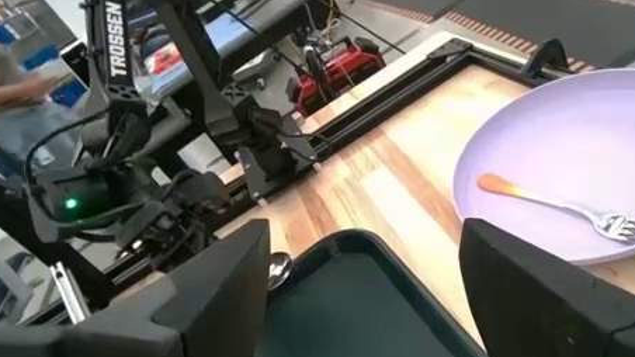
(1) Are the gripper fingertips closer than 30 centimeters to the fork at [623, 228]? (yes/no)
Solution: No
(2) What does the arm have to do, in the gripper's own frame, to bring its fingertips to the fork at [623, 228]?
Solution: Right 25.6 centimeters; down 13.8 centimeters; forward 25.6 centimeters
